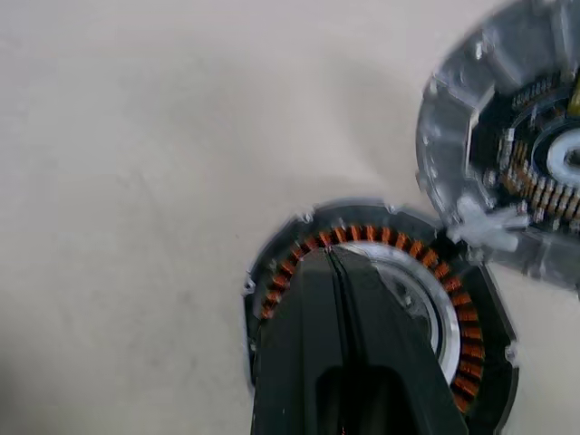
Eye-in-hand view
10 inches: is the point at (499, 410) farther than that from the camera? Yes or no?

no

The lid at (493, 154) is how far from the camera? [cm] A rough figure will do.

11 centimetres

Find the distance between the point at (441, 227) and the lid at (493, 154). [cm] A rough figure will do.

3 centimetres

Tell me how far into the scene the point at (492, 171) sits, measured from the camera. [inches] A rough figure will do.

5 inches

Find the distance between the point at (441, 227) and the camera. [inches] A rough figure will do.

5 inches

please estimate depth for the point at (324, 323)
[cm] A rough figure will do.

6 centimetres

